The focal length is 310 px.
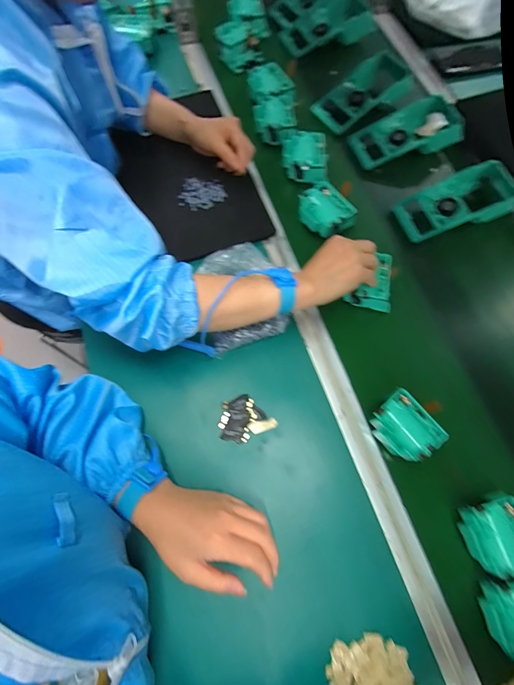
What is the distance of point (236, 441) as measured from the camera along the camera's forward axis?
38.8cm

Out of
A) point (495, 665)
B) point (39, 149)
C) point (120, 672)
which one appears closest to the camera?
point (120, 672)

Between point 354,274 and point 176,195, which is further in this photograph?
point 176,195

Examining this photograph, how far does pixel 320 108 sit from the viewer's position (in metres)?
0.634

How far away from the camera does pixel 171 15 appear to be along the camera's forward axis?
2.310ft

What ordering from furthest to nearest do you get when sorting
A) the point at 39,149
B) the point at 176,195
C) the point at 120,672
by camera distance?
the point at 176,195 → the point at 39,149 → the point at 120,672

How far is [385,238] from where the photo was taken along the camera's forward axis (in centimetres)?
57.5

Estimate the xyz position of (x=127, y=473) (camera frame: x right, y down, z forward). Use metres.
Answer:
(-0.142, 0.144, 0.320)

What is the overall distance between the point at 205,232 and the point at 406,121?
46.5 centimetres

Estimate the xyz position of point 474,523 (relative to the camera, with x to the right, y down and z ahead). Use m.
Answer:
(0.246, 0.207, 0.344)

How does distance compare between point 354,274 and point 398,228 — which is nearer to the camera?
point 354,274

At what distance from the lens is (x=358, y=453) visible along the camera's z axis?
1.282ft

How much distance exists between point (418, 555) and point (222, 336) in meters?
0.362

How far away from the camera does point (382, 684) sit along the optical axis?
30.5 cm

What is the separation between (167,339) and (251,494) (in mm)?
215

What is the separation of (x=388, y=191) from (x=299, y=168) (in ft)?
0.541

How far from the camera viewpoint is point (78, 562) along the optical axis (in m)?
0.222

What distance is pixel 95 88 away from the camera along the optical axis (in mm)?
404

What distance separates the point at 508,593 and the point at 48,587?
43.9 centimetres

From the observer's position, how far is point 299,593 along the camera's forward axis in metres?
0.337

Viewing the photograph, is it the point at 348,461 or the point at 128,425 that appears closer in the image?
the point at 128,425

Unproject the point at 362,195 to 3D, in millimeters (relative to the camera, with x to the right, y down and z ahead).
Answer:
(191, -266, 586)

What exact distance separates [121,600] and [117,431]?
15.5 cm
